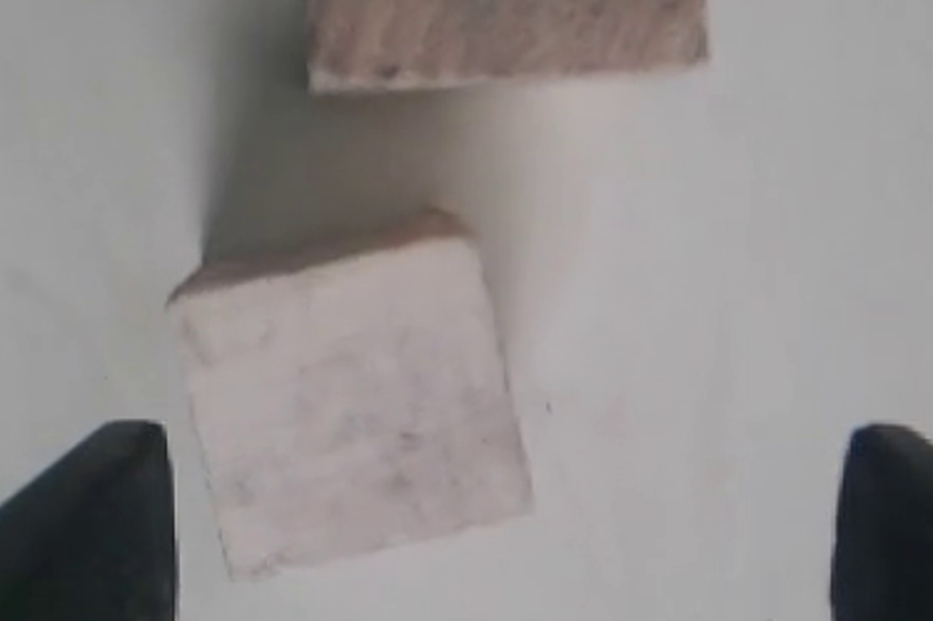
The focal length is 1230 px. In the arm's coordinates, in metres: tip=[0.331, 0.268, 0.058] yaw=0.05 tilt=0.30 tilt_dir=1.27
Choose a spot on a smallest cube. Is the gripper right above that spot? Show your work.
Smallest cube: pixel (355, 395)
Where the gripper would land: (472, 431)
Gap right in the image: about -0.014 m
Gap up in the image: about 0.004 m
Image right, in the arm's axes = (cos(yaw), sin(yaw)) = (cos(0.05), sin(0.05)) = (0.999, 0.050)
Image up, in the arm's axes = (-sin(yaw), cos(yaw)) = (-0.050, 0.999)
Move = gap right * image right + gap up * image up = -0.014 * (0.999, 0.050) + 0.004 * (-0.050, 0.999) = (-0.014, 0.003) m
Target = tip + move = (0.331, 0.268) + (-0.014, 0.003) = (0.317, 0.271) m
Length of the move = sqrt((-0.014)^2 + 0.003^2) = 0.014 m
Lined up (within 0.02 m)? 0.014 < 0.02, so yes
